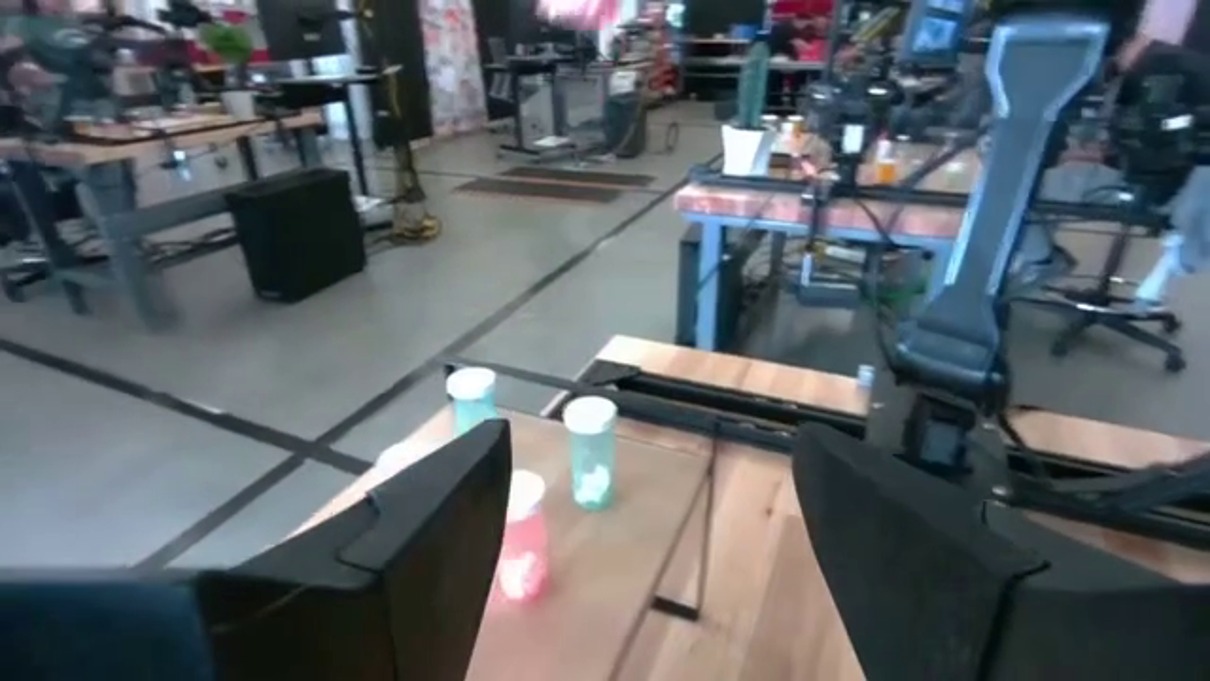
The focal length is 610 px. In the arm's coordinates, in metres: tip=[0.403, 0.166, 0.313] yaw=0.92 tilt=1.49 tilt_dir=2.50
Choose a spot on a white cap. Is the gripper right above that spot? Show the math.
White cap: at (590, 413)
Where the gripper would land: below the picture
Offset right in the picture ≈ -0.024 m
Offset up in the picture ≈ 0.195 m
Picture right, in the arm's axes = (cos(yaw), sin(yaw)) = (cos(0.92), sin(0.92)) = (0.606, 0.796)
Picture up, in the arm's axes = (-sin(yaw), cos(yaw)) = (-0.796, 0.606)
Move = offset right * picture right + offset up * picture up = -0.024 * (0.606, 0.796) + 0.195 * (-0.796, 0.606) = (-0.170, 0.099) m
Target = tip + move = (0.403, 0.166) + (-0.170, 0.099) = (0.233, 0.265) m
Length of the move = sqrt((-0.170)^2 + 0.099^2) = 0.197 m
Lined up (within 0.02 m)? 0.197 >= 0.02, so no
